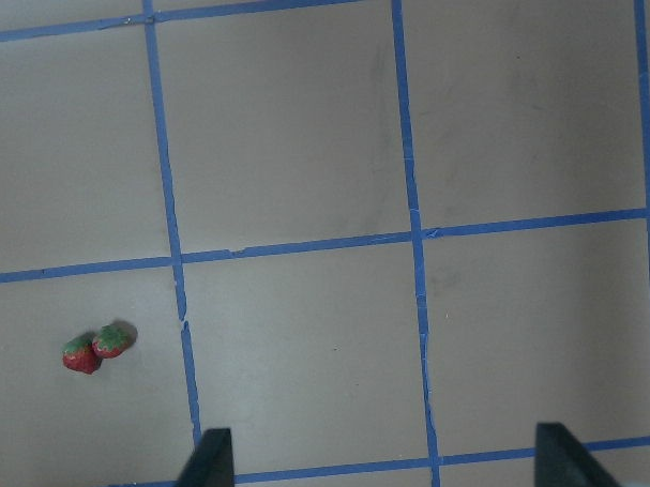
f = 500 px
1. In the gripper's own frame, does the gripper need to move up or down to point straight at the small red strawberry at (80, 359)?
Down.
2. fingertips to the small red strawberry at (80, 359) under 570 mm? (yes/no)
Yes.
